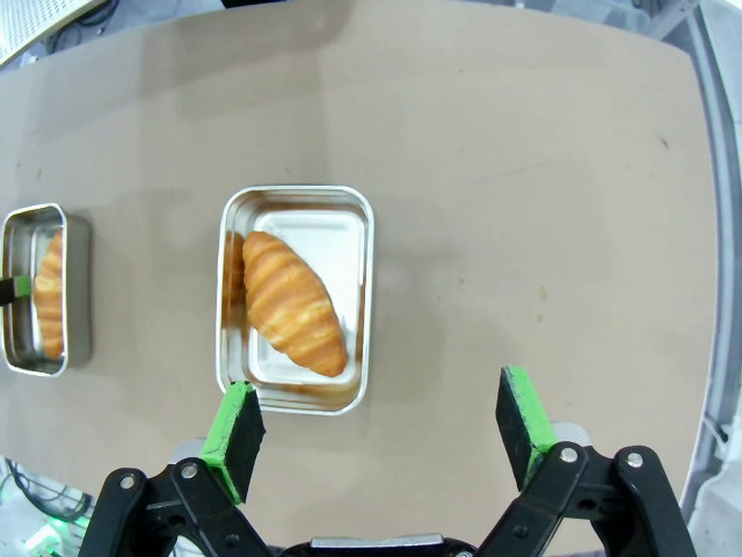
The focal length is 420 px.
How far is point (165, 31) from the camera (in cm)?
39.4
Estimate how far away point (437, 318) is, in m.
0.38
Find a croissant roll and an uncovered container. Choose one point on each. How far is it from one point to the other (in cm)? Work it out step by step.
Croissant roll: at (290, 306), depth ≈ 34.7 cm
Uncovered container: at (322, 221), depth ≈ 38.5 cm
Offset across the image ≈ 8.1 cm
Depth offset = 38.5 − 34.7 = 3.8 cm
Total distance = √(offset across the image² + depth offset²) = √(8.1² + 3.8²) = 8.9 cm
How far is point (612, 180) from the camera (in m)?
0.37
